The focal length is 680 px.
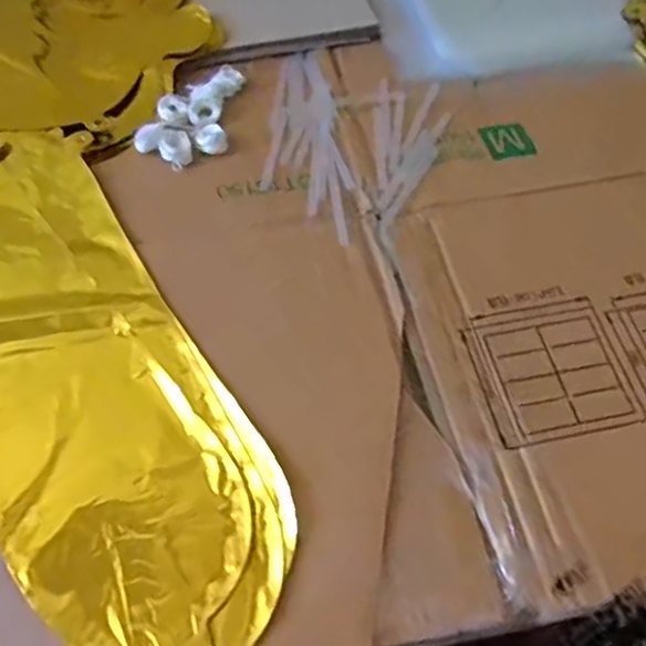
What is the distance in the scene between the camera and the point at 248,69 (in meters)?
0.517

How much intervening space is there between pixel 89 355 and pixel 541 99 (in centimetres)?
35.9

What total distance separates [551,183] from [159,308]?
271mm

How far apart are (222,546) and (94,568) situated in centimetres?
5.8

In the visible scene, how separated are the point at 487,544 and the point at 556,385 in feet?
0.322

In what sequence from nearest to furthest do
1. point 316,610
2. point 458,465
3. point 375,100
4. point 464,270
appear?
point 316,610 → point 458,465 → point 464,270 → point 375,100

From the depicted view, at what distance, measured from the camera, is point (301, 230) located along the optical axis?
0.431 m

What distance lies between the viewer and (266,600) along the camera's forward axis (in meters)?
0.307

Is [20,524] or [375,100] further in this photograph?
[375,100]

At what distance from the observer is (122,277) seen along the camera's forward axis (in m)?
0.403

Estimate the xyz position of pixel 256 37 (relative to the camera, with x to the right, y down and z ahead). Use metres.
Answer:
(-0.071, -0.303, 0.725)

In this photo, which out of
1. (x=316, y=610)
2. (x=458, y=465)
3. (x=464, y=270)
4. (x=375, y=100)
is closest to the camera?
(x=316, y=610)

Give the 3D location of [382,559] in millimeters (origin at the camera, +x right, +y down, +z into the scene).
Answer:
(28, 112, 326)

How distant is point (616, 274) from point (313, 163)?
206 millimetres

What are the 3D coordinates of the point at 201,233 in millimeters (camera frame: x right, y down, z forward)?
(-76, -56, 427)

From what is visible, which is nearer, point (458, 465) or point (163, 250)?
point (458, 465)

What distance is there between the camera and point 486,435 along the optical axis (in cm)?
36.0

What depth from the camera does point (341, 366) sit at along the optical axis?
37.9cm

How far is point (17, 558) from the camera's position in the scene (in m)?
0.314

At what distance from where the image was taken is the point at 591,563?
32.8cm

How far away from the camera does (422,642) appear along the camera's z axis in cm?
30.6

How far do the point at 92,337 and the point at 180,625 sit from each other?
0.161 meters

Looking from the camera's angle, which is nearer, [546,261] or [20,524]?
[20,524]
